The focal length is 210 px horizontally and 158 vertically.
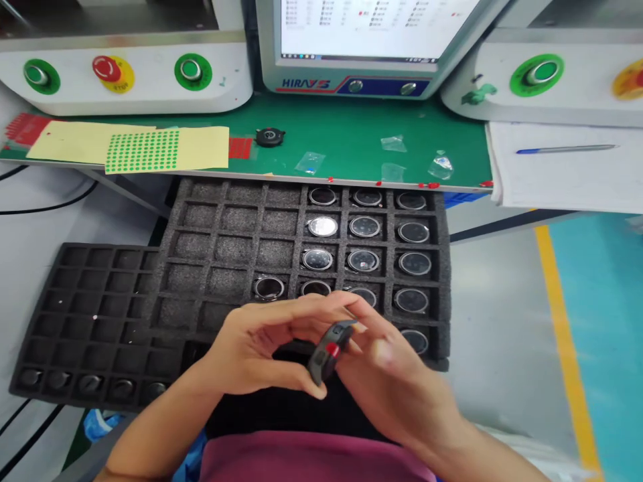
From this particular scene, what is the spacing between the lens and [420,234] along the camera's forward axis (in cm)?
36.5

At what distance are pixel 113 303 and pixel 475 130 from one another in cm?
81.6

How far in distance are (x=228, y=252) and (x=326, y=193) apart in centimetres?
20.7

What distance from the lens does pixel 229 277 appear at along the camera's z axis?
1.038 ft

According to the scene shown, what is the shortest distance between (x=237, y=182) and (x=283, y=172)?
94 millimetres

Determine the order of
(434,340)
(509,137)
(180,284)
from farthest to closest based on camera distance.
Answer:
(509,137) → (434,340) → (180,284)

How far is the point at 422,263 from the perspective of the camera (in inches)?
14.03

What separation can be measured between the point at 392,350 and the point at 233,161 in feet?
1.205

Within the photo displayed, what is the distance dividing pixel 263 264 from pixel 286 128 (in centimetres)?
30.6

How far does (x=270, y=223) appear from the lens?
13.75 inches

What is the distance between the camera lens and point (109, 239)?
566 mm

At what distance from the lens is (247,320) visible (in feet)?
0.465

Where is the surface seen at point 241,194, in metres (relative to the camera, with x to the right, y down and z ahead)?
(-0.140, -0.108, 0.353)

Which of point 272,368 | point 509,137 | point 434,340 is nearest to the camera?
point 272,368

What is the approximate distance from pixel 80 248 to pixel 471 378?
1.504 meters

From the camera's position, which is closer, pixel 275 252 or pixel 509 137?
pixel 275 252

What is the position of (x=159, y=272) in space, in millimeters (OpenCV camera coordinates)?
(-247, 64, 281)

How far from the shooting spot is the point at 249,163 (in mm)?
330

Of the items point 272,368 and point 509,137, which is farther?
point 509,137

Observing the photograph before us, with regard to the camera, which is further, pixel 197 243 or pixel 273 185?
pixel 273 185

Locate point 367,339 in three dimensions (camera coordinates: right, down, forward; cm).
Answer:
(3.3, 10.2, 18.0)

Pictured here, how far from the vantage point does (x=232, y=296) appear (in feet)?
1.025

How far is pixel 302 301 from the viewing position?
15.0cm
